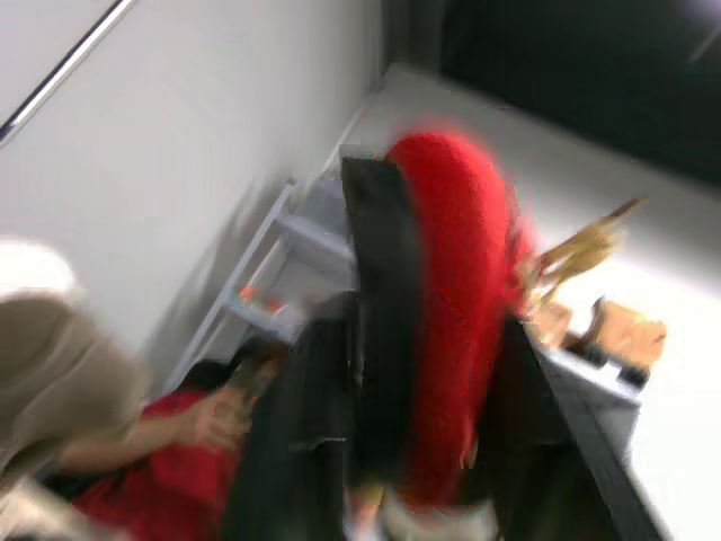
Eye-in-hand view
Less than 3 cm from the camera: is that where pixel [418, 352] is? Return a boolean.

false

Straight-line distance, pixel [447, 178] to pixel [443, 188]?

0.2 cm

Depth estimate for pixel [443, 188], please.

7.2 cm

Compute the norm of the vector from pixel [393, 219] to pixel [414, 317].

1.6 cm

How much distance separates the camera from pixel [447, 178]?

7.2 cm

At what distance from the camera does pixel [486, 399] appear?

7.1 cm

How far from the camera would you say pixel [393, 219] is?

7.2 cm

